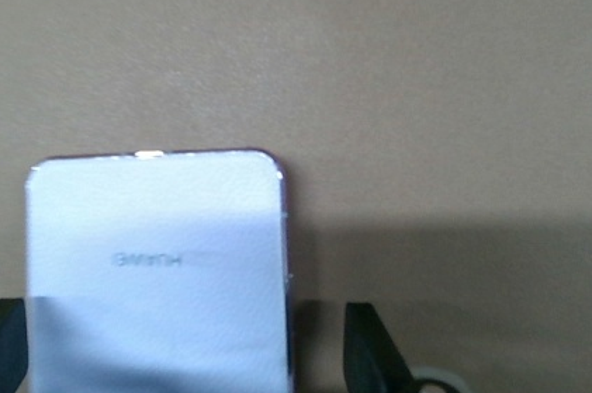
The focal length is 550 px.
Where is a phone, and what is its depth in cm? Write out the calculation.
Position in the image: (159, 271)
Edge pixels: (27, 307), (287, 300)
Span in the image = √((287 - 27)² + (307 - 300)²) = 260 px
Real span ≈ 7.2 cm
Depth = focal length · real span / span in the image = 550 · 7.2 / 260 = 15.2 cm
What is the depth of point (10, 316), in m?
0.138
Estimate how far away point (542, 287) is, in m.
0.147
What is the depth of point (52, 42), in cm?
17.6
